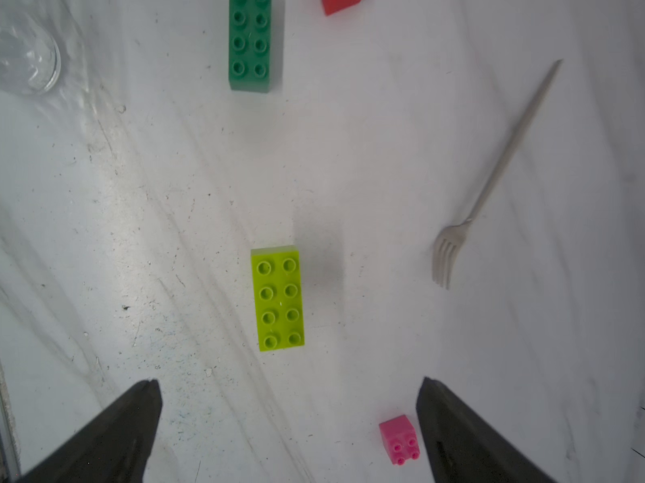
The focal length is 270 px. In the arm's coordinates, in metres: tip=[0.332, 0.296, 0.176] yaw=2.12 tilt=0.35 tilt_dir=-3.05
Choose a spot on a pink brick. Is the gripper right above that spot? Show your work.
Pink brick: pixel (399, 438)
Spot straight below the gripper: (269, 301)
Error right in the image ≈ 0.138 m
Error up in the image ≈ -0.165 m
Image right, in the arm's axes = (cos(yaw), sin(yaw)) = (cos(2.12), sin(2.12)) = (-0.522, 0.853)
Image up, in the arm's axes = (-sin(yaw), cos(yaw)) = (-0.853, -0.522)
Move = error right * image right + error up * image up = 0.138 * (-0.522, 0.853) + (-0.165) * (-0.853, -0.522) = (0.069, 0.204) m
Target = tip + move = (0.332, 0.296) + (0.069, 0.204) = (0.401, 0.500) m
Distance to move = sqrt(0.069^2 + 0.204^2) = 0.215 m
Lined up (within 0.02 m)? 0.215 >= 0.02, so no
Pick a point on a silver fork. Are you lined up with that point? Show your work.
Silver fork: pixel (498, 175)
Spot straight below the gripper: (269, 301)
Error right in the image ≈ 0.228 m
Error up in the image ≈ 0.085 m
Image right, in the arm's axes = (cos(yaw), sin(yaw)) = (cos(2.12), sin(2.12)) = (-0.522, 0.853)
Image up, in the arm's axes = (-sin(yaw), cos(yaw)) = (-0.853, -0.522)
Move = error right * image right + error up * image up = 0.228 * (-0.522, 0.853) + 0.085 * (-0.853, -0.522) = (-0.192, 0.150) m
Target = tip + move = (0.332, 0.296) + (-0.192, 0.150) = (0.140, 0.446) m
Distance to move = sqrt((-0.192)^2 + 0.150^2) = 0.244 m
Lined up (within 0.02 m)? 0.244 >= 0.02, so no
